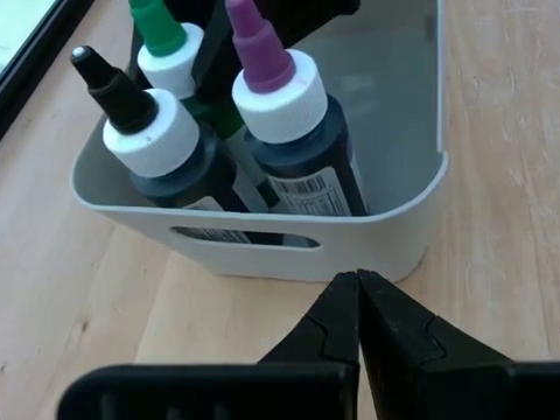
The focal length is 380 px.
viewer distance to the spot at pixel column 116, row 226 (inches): 9.8
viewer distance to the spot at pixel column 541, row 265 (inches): 6.0
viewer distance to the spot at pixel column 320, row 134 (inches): 4.7
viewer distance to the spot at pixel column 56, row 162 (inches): 12.0
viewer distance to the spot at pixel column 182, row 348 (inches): 7.5
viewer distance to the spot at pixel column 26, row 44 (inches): 14.9
